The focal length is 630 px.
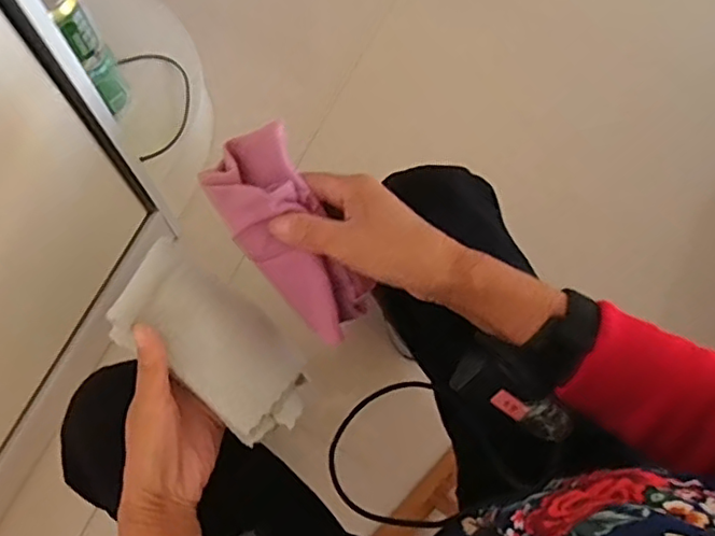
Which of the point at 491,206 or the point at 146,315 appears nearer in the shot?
the point at 146,315

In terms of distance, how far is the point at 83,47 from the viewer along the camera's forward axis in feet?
2.427

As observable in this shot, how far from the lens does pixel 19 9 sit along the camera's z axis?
1.481 ft

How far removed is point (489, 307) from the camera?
0.394 m

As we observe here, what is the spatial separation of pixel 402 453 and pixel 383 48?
2.604ft

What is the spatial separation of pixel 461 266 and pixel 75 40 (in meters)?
0.578

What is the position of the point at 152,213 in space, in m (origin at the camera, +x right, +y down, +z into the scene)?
(-0.273, -0.072, 0.828)

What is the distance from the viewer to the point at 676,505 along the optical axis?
0.271 m

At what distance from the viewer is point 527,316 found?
1.292ft

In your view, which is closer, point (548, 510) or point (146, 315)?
point (548, 510)

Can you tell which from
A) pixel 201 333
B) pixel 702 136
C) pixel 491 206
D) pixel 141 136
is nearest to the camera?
pixel 201 333

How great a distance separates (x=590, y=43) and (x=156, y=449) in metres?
1.584

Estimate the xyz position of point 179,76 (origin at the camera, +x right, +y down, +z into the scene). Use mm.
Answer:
(-256, -275, 897)

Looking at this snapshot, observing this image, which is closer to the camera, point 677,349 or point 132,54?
point 677,349

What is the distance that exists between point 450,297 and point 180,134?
608 mm

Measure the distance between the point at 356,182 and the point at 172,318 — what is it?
0.507 ft

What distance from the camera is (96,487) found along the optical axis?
0.481 metres

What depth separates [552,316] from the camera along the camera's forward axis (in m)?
0.395

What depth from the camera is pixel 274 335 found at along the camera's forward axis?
0.475 meters

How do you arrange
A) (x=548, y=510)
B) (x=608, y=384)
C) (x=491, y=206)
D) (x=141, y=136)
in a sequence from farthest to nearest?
1. (x=141, y=136)
2. (x=491, y=206)
3. (x=608, y=384)
4. (x=548, y=510)

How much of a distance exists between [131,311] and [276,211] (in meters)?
0.119

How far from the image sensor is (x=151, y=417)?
41.0 cm

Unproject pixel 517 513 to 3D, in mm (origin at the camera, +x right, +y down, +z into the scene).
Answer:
(82, 127, 335)
